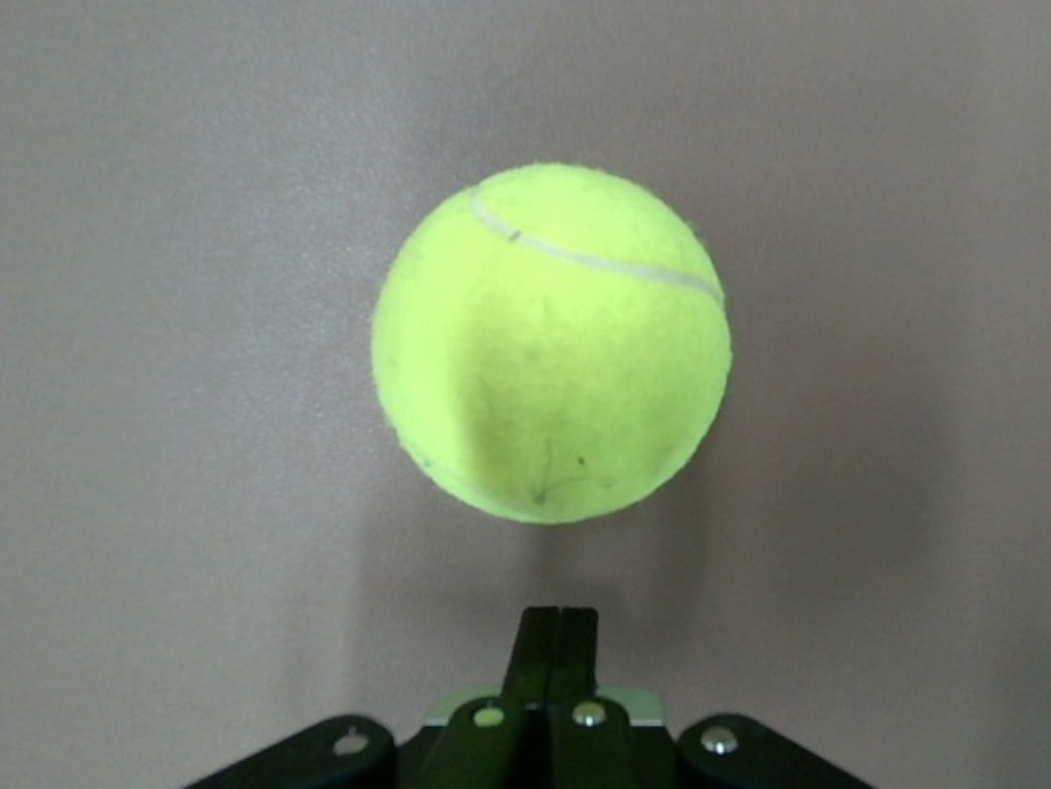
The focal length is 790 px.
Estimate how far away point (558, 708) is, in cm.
12.1
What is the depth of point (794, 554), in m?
0.18
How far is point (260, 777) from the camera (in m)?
0.10
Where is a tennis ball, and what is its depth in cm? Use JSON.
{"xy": [552, 337], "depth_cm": 12.6}
